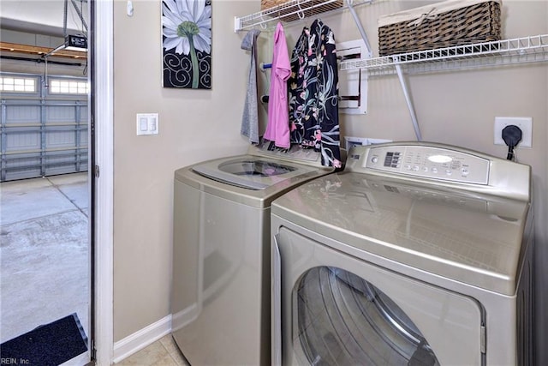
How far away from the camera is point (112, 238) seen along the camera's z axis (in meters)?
1.61

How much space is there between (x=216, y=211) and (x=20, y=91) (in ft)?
19.6

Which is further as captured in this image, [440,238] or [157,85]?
[157,85]

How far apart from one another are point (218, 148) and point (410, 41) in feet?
4.06

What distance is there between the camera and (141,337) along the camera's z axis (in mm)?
1761

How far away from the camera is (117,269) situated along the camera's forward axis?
1645mm

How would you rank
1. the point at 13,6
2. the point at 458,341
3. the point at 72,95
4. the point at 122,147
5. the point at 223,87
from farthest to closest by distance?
the point at 72,95 → the point at 13,6 → the point at 223,87 → the point at 122,147 → the point at 458,341

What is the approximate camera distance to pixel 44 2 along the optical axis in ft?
11.0

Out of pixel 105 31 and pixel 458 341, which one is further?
pixel 105 31

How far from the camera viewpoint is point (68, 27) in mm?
2643

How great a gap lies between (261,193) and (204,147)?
0.89 meters

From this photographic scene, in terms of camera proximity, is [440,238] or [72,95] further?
[72,95]

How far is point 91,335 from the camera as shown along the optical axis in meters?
1.63

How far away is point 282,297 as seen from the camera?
110 centimetres

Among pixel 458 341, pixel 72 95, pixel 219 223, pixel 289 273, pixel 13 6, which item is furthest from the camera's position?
pixel 72 95

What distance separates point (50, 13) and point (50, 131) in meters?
2.88

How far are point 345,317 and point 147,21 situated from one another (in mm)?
1668

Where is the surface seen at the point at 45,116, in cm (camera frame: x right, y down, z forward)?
(-420, -123, 577)

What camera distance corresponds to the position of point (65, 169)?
5242mm

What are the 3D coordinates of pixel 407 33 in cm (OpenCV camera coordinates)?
(54, -61, 127)

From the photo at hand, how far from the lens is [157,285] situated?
1814 mm

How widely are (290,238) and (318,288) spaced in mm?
190

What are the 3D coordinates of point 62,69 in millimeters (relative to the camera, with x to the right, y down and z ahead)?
(-3070, -1657, 4562)
